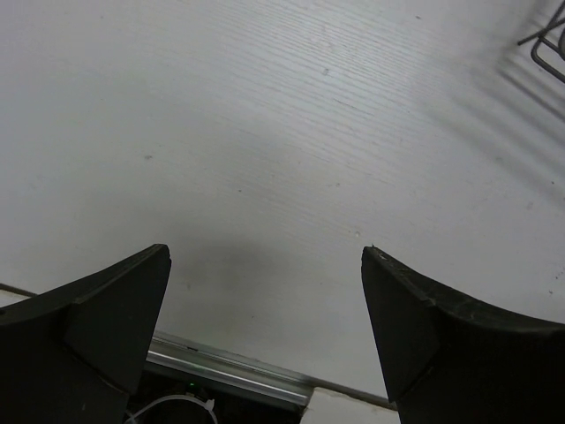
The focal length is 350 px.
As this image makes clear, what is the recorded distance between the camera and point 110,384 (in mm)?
99

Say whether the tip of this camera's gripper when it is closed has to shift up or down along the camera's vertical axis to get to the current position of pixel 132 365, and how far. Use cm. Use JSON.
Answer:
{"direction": "down", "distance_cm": 3.3}

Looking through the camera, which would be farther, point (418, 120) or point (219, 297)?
point (219, 297)

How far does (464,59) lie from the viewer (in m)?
0.25

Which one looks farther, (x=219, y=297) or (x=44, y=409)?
(x=219, y=297)

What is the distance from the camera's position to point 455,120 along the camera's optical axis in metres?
0.26

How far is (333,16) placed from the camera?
24.3cm

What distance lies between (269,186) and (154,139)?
9.2cm

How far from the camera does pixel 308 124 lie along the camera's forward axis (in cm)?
25.7

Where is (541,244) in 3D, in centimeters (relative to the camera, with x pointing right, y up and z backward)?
(22.2, -2.4, -28.6)

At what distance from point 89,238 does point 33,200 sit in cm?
4.9

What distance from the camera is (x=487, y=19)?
248mm

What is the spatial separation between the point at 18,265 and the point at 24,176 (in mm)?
71

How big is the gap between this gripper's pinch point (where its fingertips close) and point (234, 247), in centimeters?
12.8

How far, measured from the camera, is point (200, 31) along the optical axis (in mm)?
241

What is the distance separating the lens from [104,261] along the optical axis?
0.892ft

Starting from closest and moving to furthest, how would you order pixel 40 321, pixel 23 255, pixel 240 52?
pixel 40 321 < pixel 240 52 < pixel 23 255

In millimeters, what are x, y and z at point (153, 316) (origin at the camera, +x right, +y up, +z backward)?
(-47, -39, -131)

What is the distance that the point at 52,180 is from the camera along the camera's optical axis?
0.844 ft

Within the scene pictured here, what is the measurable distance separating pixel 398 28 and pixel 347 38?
3.8 cm

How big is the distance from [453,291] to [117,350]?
0.10 meters

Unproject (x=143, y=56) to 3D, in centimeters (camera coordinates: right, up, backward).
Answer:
(-9.3, 11.2, -24.3)

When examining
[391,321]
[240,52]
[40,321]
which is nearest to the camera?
[40,321]

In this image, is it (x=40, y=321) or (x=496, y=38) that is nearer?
(x=40, y=321)

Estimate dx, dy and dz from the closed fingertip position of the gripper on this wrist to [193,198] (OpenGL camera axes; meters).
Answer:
(-0.057, 0.030, -0.115)

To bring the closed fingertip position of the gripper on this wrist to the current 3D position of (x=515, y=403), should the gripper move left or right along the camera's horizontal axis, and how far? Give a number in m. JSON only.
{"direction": "right", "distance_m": 0.045}
